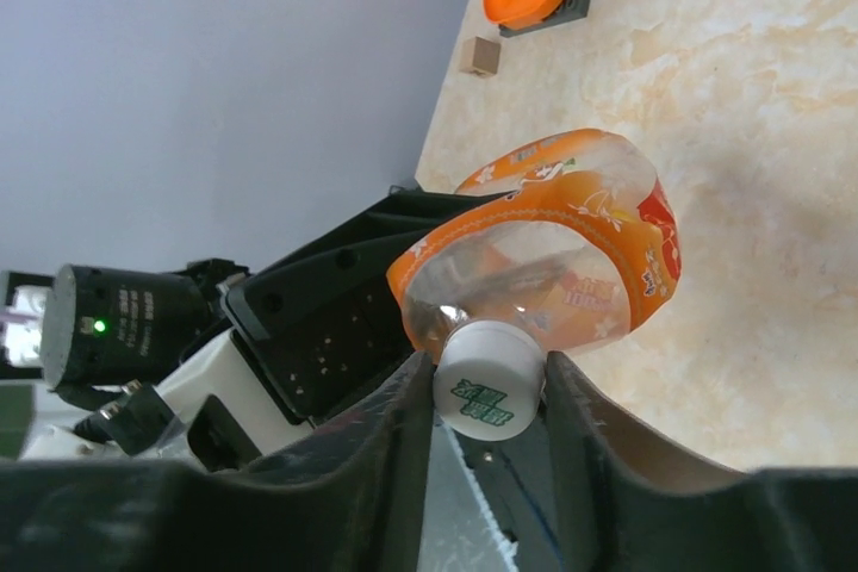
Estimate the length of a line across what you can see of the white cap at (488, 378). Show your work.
True size ≈ 3.2 cm
Opposite edges: (474, 437), (503, 323)
Size in pixels = sqrt((503 - 474)^2 + (437 - 323)^2) = 118 px
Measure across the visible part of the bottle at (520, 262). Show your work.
True size ≈ 6.3 cm
Opposite edges: (474, 210), (595, 345)
Size in pixels = sqrt((595 - 474)^2 + (345 - 210)^2) = 181 px
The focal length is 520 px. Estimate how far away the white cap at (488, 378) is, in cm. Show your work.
Depth = focal length * true size / size in pixels = 520 * 3.2 / 118 = 14.1 cm
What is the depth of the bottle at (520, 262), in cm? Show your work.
Depth = focal length * true size / size in pixels = 520 * 6.3 / 181 = 18.1 cm
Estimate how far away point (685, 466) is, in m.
0.07
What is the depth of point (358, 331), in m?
0.23
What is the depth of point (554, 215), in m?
0.17
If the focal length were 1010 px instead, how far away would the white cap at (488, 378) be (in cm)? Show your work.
Depth = focal length * true size / size in pixels = 1010 * 3.2 / 118 = 27.4 cm
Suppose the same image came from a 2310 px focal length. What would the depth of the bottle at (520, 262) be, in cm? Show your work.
Depth = focal length * true size / size in pixels = 2310 * 6.3 / 181 = 80.4 cm
